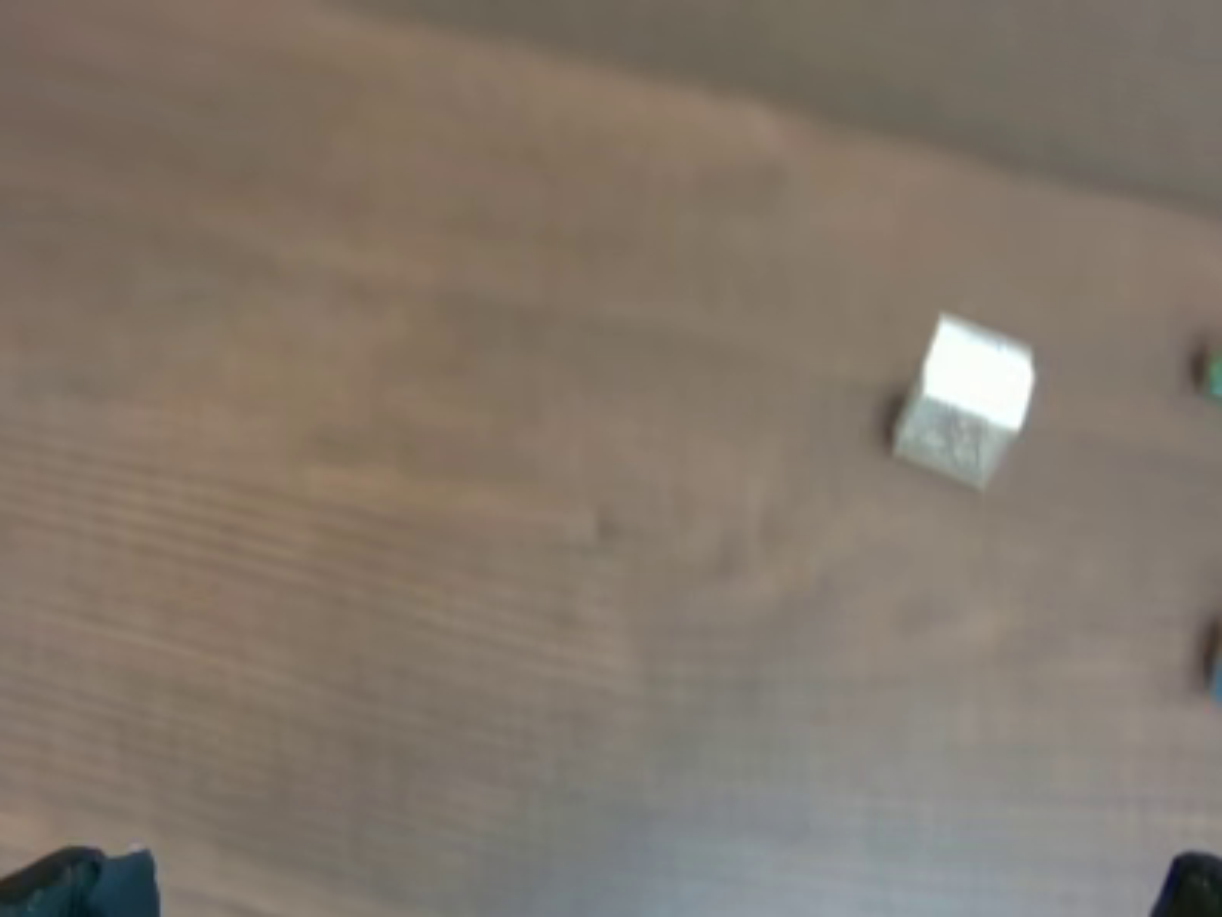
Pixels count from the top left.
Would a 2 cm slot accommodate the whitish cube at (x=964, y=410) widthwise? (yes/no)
No
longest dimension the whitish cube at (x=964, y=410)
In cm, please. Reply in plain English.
Best guess, 4.6 cm.
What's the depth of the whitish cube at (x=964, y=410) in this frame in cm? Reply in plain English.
Its depth is about 30.2 cm.
